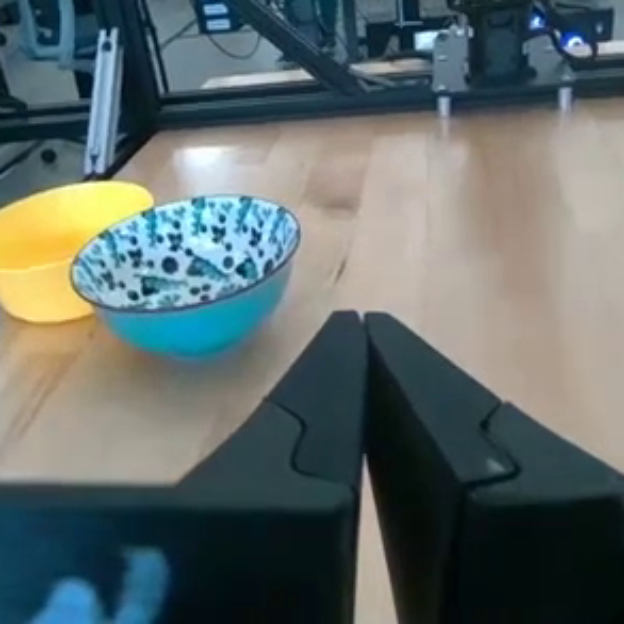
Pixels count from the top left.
Set the gripper width for the blue-green patterned bowl at (184, 271): how wide is it? In meters, please. Leave out the unit.
0.119
How far does the plain yellow bowl at (24, 243) lie from the point of view of this shot? In meters, please. Leave out the unit.
0.471
how far away is the blue-green patterned bowl at (184, 271) from the camera in this shot
In meters, please. Leave out the unit.
0.422
I want to know how far the plain yellow bowl at (24, 243) is from the blue-green patterned bowl at (184, 271). In meters, please. Leave out the unit.
0.128
